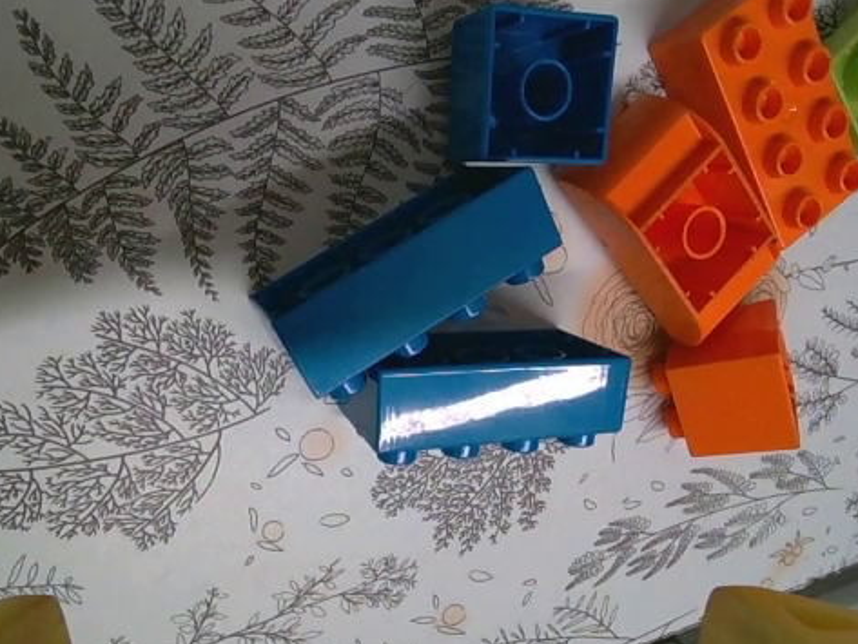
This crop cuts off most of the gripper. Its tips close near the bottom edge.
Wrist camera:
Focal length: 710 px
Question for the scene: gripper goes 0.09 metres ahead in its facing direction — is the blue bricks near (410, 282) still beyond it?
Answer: nope
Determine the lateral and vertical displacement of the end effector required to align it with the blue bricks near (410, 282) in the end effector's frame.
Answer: right by 0.006 metres, up by 0.024 metres
